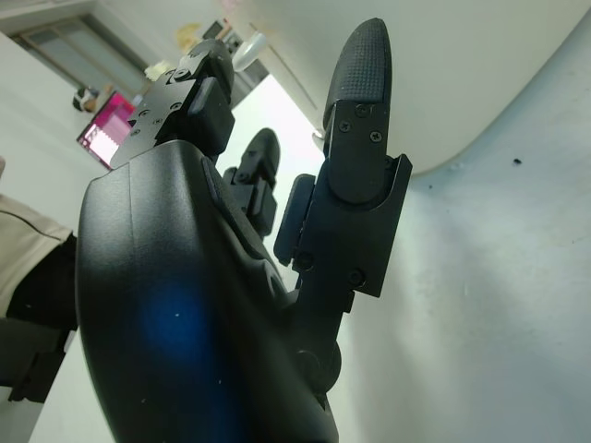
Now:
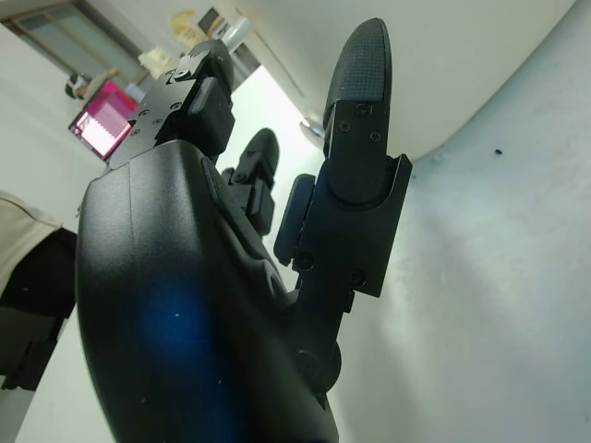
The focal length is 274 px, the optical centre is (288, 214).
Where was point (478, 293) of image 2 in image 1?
[503, 305]
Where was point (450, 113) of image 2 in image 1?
[465, 123]
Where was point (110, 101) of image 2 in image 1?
[117, 113]
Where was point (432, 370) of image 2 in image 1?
[458, 386]
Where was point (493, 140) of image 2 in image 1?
[511, 150]
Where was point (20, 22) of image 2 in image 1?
[29, 37]
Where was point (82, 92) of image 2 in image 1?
[90, 106]
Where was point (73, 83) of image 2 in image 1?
[80, 97]
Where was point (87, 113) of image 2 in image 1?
[95, 126]
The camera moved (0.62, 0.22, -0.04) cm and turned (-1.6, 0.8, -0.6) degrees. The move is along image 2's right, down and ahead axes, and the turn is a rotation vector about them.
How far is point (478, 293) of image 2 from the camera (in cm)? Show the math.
Match in image 1: (503, 305)
Lens distortion: small
With the camera's turn undone = (503, 305) rotated by (1.6, -0.8, 0.6) degrees = (494, 298)
Shift in x = 494 − 478 = 16 px
Pixels from centre = 494 − 288 = 206 px
Depth = (focal length × move right − pixels from centre × move ahead) / shift = (274 × 0.62 − 206 × (-0.04)) / 16 = (169.88 − (-8.24)) / 16 = 178.12 / 16 = 11.1 cm
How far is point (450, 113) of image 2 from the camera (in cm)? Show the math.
Match in image 1: (465, 123)
Lens distortion: small
With the camera's turn undone = (465, 123) rotated by (1.6, -0.8, 0.6) degrees = (462, 117)
Shift in x = 462 − 450 = 12 px
Pixels from centre = 462 − 288 = 174 px
Depth = (focal length × move right − pixels from centre × move ahead) / shift = (274 × 0.62 − 174 × (-0.04)) / 12 = (169.88 − (-6.96)) / 12 = 176.84 / 12 = 14.7 cm
